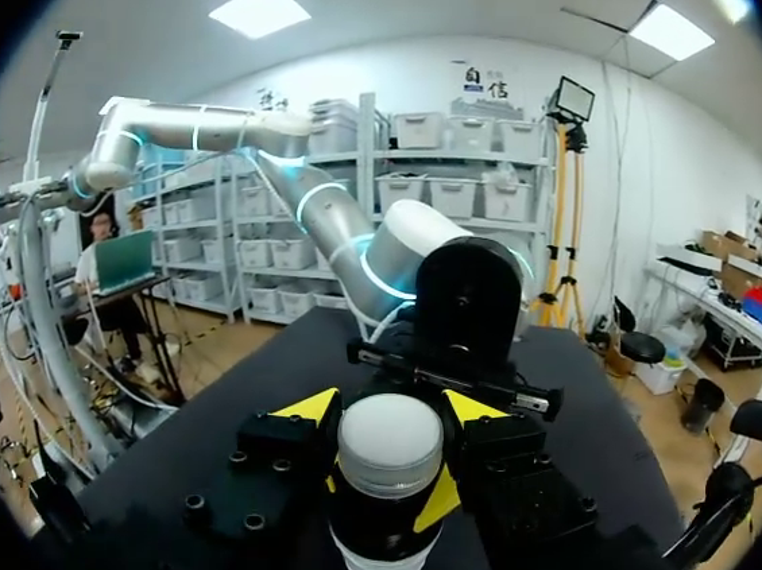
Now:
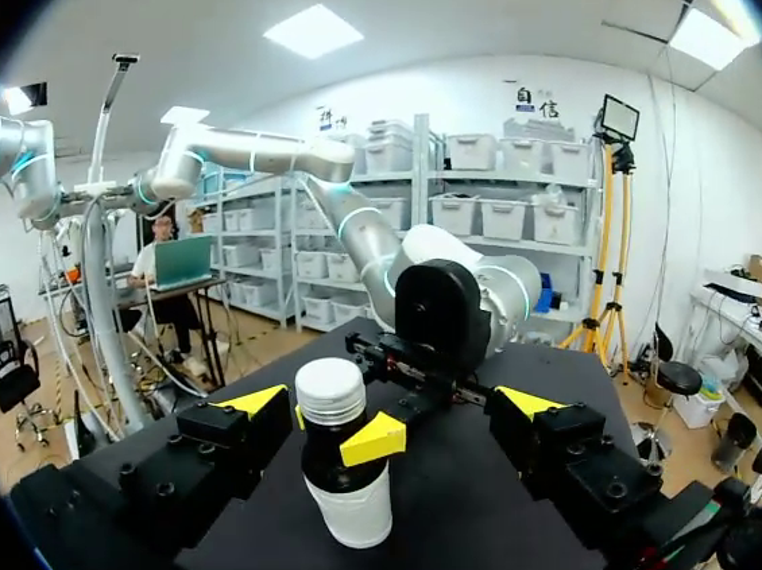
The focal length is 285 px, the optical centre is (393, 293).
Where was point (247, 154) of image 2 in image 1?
[190, 130]
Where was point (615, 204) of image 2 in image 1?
[568, 181]
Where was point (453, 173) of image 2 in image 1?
[400, 152]
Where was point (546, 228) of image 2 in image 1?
[498, 205]
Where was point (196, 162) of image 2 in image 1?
[134, 143]
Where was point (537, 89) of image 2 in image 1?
[486, 70]
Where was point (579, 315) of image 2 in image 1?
[534, 290]
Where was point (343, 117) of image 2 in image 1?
[284, 100]
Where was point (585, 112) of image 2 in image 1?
[537, 93]
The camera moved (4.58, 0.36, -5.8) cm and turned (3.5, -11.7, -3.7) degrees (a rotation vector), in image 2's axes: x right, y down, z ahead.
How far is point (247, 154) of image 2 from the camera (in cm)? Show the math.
In image 1: (190, 130)
Lens distortion: too large to triangulate
Depth ~ 52.9 cm
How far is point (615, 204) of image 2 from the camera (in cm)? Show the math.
In image 1: (568, 181)
Lens distortion: too large to triangulate
Depth ~ 150.2 cm
